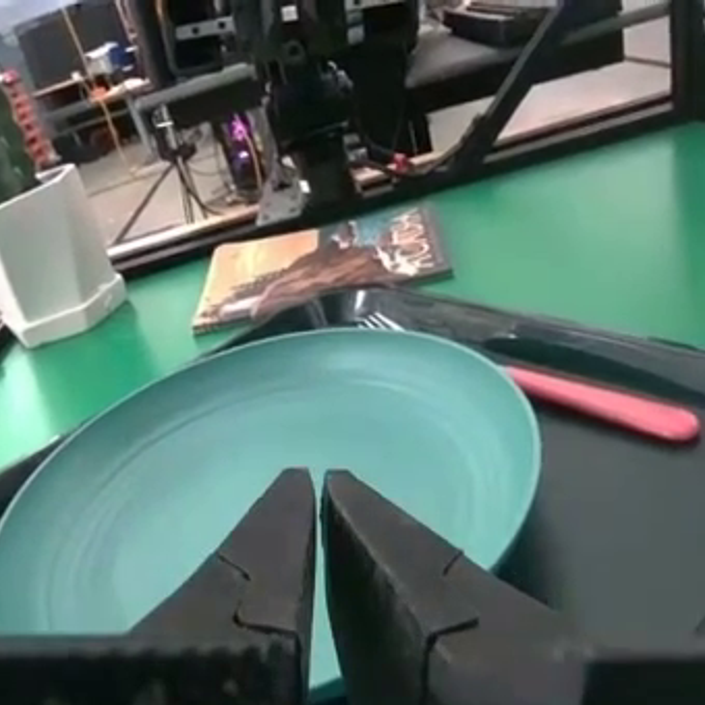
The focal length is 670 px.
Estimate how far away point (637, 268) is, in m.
0.445
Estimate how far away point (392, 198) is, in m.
0.707
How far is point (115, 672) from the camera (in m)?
0.035
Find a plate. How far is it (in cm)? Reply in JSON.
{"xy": [187, 477], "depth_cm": 38.0}
